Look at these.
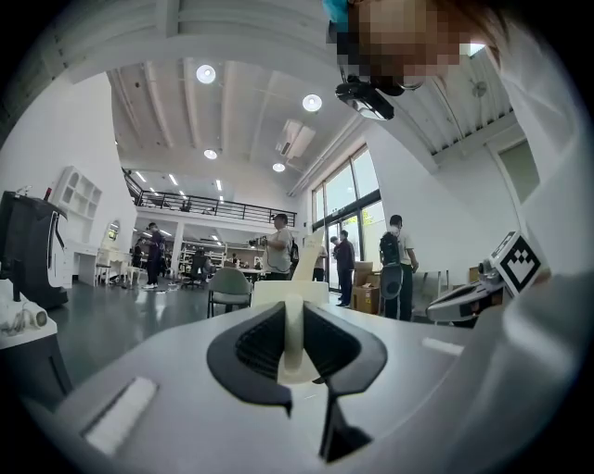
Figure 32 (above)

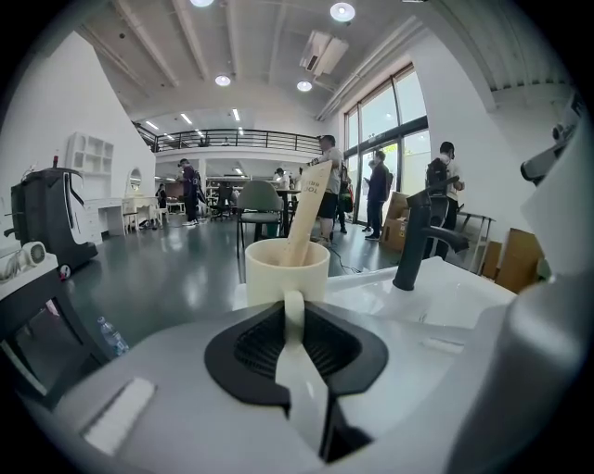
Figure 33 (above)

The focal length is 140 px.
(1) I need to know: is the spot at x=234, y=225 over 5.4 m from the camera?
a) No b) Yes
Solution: a) No
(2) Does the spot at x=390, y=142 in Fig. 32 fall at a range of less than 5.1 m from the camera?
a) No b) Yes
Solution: b) Yes
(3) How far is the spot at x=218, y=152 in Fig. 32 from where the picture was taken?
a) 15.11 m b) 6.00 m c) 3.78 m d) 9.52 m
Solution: b) 6.00 m
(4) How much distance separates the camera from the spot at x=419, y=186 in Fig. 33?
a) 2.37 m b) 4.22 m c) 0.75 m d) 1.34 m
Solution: a) 2.37 m
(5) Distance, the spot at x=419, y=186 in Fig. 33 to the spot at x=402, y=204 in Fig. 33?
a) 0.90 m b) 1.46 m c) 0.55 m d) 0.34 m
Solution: a) 0.90 m
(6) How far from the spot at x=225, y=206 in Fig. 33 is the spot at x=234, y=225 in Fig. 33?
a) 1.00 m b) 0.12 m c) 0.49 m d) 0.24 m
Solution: a) 1.00 m
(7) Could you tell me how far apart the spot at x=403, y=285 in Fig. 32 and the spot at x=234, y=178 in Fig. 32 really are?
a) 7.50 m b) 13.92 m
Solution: a) 7.50 m
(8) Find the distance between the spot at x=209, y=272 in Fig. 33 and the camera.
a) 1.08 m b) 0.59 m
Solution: a) 1.08 m
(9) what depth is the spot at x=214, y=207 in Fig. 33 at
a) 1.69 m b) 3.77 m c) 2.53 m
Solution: b) 3.77 m
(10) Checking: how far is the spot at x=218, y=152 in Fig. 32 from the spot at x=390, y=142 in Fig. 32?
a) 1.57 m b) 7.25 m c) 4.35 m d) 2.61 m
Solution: b) 7.25 m
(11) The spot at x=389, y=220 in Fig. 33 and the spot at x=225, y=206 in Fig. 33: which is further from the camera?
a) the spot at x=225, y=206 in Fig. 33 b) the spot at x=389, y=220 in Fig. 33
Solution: a) the spot at x=225, y=206 in Fig. 33
